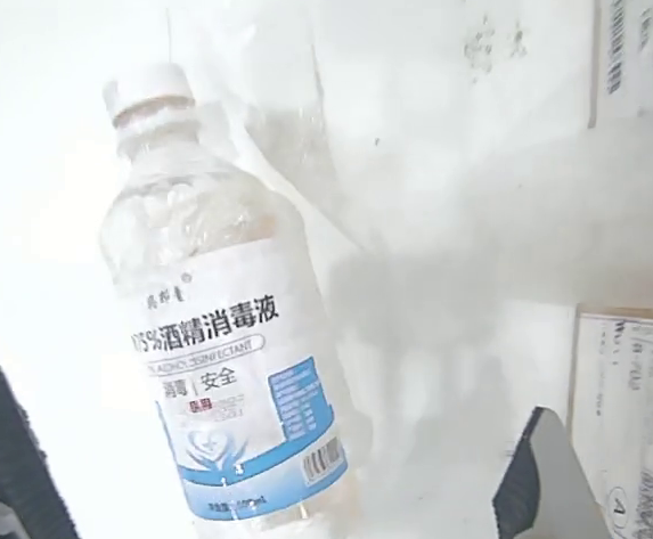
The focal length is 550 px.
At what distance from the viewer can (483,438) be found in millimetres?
239

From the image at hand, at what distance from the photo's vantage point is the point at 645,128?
189 millimetres

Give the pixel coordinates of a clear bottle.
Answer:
(221, 359)

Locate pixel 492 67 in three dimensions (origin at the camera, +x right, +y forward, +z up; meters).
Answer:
(0.064, 0.236, 0.076)

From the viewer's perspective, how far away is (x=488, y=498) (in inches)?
9.45

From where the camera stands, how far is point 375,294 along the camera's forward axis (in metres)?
0.24

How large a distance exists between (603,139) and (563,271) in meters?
0.05

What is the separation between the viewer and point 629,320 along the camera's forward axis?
18.7cm

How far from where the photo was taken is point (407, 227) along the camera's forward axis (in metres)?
0.24

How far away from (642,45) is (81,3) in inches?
8.13

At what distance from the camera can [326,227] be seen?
0.24 meters

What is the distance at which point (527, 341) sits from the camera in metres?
0.24

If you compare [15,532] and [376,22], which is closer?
[15,532]

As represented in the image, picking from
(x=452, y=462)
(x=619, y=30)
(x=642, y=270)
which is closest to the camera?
(x=642, y=270)

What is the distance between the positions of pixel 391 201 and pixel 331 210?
25 mm

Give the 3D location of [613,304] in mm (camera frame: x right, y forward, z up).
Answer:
(103, 205, -13)

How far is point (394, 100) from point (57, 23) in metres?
0.14
